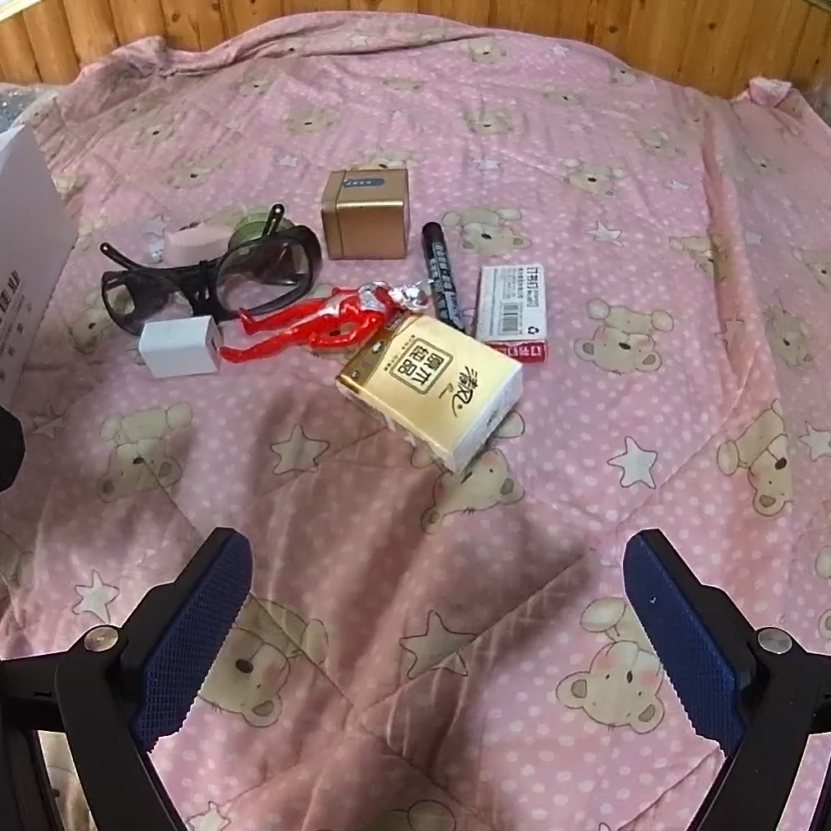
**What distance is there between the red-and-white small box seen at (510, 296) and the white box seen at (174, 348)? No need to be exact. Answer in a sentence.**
Taking depth into account, the red-and-white small box seen at (510, 296) and the white box seen at (174, 348) are 19 centimetres apart.

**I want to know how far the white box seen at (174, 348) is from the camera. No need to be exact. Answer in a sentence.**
From the viewpoint of this photo, the white box seen at (174, 348) is 25 centimetres away.

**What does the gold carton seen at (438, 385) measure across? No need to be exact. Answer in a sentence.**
From the image, the width of the gold carton seen at (438, 385) is estimated at 7 centimetres.

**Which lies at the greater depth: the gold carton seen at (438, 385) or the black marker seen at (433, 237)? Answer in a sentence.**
Depth comparison of the gold carton seen at (438, 385) and the black marker seen at (433, 237): the farther is the black marker.

